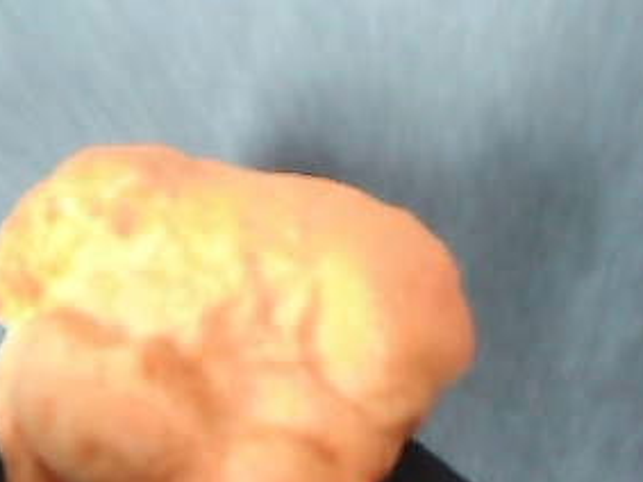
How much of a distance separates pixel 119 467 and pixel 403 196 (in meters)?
0.095

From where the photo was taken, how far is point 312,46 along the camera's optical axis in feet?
0.583

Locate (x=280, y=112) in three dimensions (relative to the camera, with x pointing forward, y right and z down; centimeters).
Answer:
(17.6, -0.7, -2.2)

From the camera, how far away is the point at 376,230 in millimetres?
103

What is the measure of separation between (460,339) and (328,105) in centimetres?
8.1

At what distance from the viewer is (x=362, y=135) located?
0.175m

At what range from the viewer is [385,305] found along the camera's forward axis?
0.097 meters

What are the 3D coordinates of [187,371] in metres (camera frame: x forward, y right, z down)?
(0.092, -0.012, 0.012)

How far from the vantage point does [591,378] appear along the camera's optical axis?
0.166 meters

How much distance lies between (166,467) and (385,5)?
0.364 ft

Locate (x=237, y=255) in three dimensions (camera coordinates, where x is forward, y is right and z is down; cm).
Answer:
(9.7, -0.8, 0.1)

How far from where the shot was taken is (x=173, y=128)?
0.178m

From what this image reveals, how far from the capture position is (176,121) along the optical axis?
0.178 meters

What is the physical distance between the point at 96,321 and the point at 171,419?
0.013 metres

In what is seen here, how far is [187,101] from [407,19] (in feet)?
0.132

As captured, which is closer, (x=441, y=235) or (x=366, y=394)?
(x=366, y=394)

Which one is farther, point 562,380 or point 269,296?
point 562,380

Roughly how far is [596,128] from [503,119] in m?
0.014

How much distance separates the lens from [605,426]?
0.540 ft

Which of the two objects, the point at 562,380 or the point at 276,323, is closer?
the point at 276,323

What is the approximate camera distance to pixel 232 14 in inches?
7.08
